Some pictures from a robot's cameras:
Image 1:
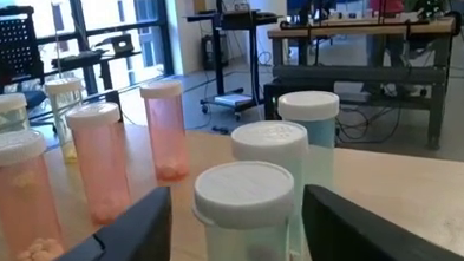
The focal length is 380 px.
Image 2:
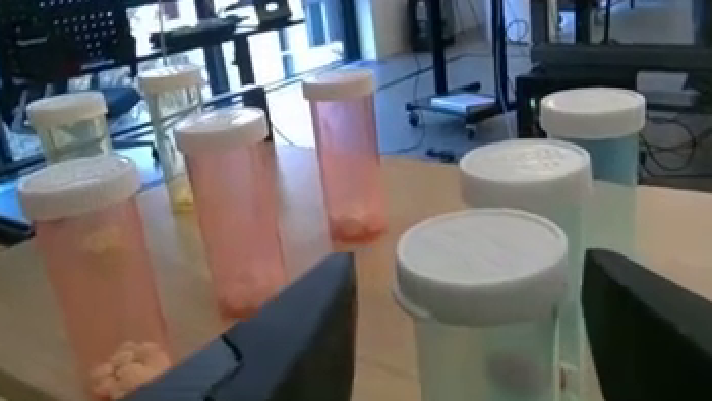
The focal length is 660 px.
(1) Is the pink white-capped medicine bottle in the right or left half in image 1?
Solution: Left
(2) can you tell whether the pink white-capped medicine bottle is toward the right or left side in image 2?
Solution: Left
